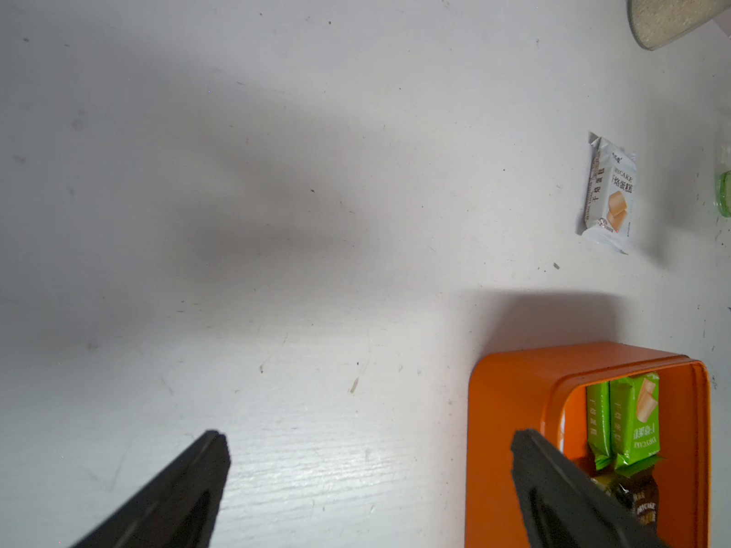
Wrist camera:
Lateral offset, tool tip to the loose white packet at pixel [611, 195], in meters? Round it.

0.20 m to the right

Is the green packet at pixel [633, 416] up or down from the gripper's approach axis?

down

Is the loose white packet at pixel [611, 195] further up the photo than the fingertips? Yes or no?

yes

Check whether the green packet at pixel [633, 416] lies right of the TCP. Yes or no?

yes

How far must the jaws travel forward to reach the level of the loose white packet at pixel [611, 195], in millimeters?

193 mm

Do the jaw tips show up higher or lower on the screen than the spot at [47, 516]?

higher

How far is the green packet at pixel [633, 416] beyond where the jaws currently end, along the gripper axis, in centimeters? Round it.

10 cm

